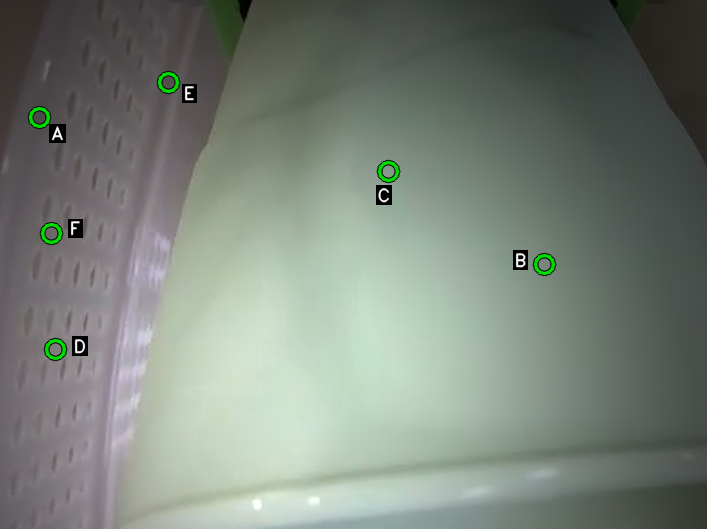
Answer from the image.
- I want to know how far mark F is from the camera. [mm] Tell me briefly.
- Close to 142 millimeters.
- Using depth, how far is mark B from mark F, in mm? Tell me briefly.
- Around 123 millimeters.
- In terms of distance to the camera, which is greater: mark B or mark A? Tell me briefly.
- That would be mark A.
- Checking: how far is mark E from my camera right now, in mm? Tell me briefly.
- Looks like 198 millimeters.
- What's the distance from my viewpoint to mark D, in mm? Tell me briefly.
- It's about 155 millimeters away.
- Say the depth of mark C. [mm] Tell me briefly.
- Maybe 63 millimeters.
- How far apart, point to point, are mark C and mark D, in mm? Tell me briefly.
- It comes to 125 millimeters.
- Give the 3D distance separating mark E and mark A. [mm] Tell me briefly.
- Roughly 78 millimeters.
